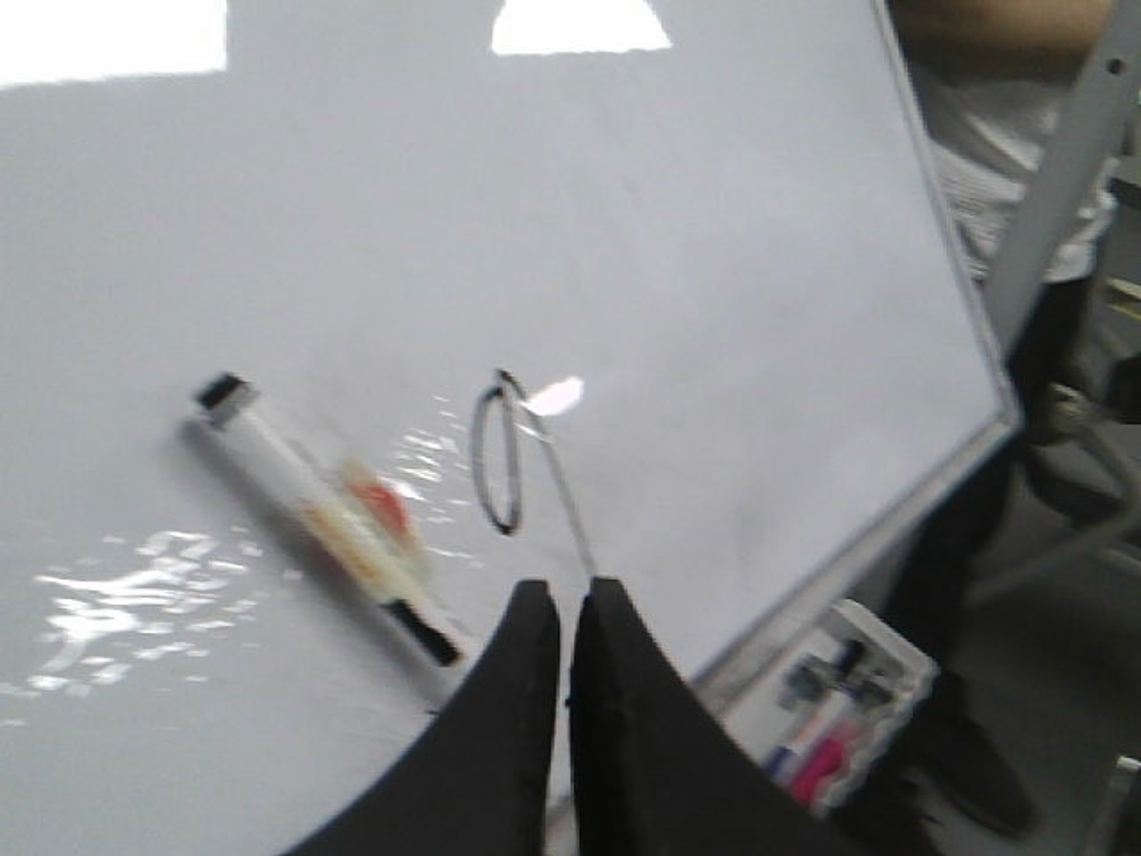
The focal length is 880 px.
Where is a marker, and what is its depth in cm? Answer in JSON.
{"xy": [255, 436], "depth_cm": 27.9}
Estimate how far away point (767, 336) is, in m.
0.477
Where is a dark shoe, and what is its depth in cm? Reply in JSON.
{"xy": [945, 740], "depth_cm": 133.0}
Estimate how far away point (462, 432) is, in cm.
34.3
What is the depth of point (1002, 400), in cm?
64.9
